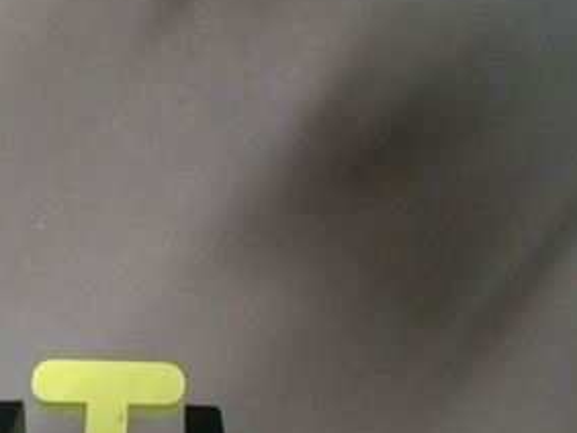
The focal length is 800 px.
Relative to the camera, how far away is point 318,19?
0.297 metres

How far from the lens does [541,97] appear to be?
30.8cm

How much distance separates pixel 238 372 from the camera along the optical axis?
0.288 m

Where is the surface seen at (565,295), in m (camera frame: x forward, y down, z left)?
(0.307, 0.028, -0.098)

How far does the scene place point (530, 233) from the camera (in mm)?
306

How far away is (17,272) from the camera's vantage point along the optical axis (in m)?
0.278

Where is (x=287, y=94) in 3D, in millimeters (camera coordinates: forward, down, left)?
(294, -45, 1)

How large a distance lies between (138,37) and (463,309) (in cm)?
15.4

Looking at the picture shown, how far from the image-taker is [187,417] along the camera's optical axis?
0.155 m

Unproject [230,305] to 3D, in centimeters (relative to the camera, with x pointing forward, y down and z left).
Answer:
(28.9, 3.2, 2.2)

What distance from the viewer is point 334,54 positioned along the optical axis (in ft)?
0.974

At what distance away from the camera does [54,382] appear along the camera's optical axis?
157 mm

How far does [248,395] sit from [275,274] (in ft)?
0.144

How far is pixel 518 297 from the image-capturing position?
0.998 ft

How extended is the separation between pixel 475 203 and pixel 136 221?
0.123 m

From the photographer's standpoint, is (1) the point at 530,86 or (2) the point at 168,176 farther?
(1) the point at 530,86

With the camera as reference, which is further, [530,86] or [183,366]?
[530,86]

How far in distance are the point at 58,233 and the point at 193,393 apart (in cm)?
7.5

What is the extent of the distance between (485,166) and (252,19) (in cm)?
10.1

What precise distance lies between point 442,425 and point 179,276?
0.353 ft
